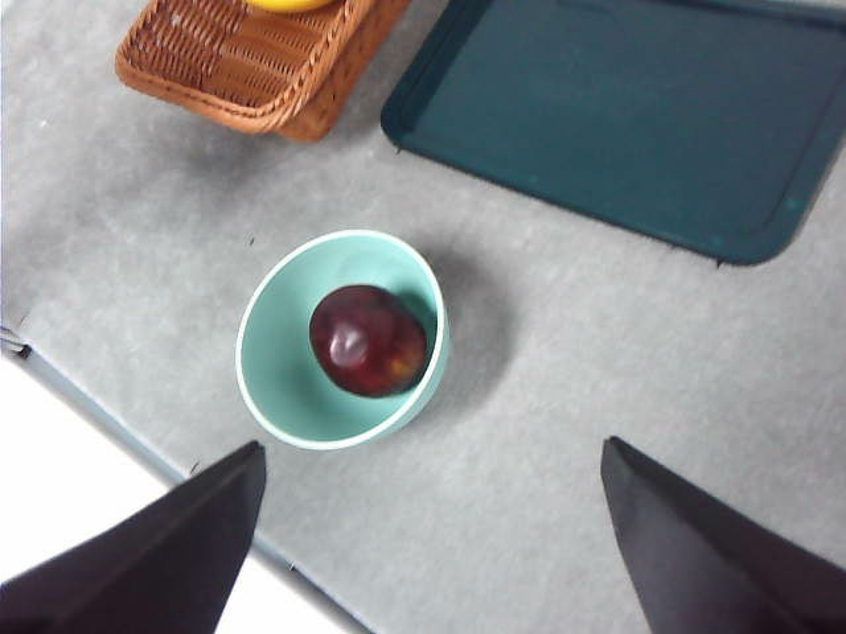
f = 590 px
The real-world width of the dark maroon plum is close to 61 mm.
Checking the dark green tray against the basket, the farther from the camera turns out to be the basket.
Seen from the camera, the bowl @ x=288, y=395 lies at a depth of 327 mm.
